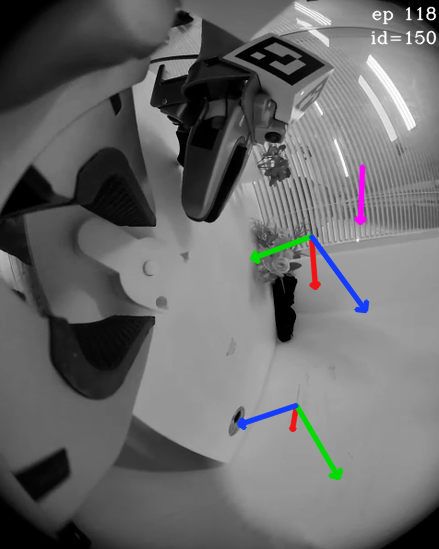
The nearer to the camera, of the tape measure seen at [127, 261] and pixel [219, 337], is the tape measure seen at [127, 261].
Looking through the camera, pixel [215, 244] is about 214 mm away.
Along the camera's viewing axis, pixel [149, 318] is 84 mm out.
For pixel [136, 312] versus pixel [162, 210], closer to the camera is pixel [136, 312].
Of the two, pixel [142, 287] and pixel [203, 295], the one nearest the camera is pixel [142, 287].
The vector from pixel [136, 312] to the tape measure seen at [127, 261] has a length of 50 mm.
